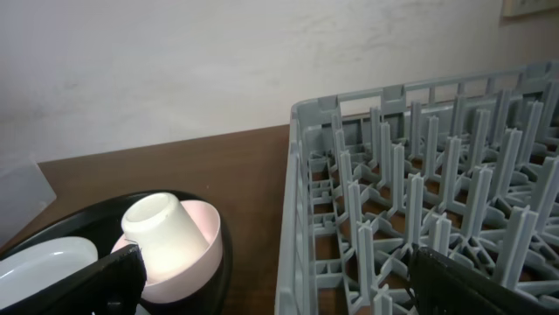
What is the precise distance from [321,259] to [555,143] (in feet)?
1.14

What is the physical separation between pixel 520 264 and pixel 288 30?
488 mm

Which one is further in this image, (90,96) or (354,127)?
(90,96)

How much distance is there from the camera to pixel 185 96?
62.1cm

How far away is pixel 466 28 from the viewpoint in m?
0.52

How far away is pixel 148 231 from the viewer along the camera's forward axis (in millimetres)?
266

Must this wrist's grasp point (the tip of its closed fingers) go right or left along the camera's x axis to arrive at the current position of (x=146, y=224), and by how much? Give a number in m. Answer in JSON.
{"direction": "left", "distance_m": 0.123}

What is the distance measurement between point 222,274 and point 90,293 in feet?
0.84

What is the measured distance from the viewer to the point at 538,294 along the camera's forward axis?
0.22 metres

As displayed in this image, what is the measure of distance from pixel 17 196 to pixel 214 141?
1.154 ft

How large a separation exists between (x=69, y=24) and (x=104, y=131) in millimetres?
237

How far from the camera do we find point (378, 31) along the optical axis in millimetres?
530

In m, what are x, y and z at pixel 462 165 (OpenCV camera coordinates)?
(0.243, 0.012, 0.368)

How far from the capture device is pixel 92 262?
35.3 centimetres

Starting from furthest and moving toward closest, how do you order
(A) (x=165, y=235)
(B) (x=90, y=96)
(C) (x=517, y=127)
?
(B) (x=90, y=96)
(C) (x=517, y=127)
(A) (x=165, y=235)

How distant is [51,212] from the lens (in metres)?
0.51

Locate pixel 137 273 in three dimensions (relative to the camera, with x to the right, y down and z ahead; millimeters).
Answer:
(-45, 38, 91)

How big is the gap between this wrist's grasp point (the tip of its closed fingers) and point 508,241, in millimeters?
205

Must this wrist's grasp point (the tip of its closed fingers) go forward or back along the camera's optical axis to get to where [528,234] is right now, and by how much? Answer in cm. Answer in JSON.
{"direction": "forward", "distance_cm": 10.4}

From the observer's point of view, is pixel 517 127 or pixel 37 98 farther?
pixel 37 98

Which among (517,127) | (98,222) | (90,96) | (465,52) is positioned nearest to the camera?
(517,127)

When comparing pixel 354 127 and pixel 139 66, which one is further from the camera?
pixel 139 66

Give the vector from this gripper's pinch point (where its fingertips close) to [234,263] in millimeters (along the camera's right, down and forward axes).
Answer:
(-48, 88, 230)

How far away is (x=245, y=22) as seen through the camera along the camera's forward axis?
53.9 centimetres

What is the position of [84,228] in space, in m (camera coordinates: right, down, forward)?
(-0.295, 0.111, 0.430)

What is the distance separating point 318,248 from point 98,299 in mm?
261

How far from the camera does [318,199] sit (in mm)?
365
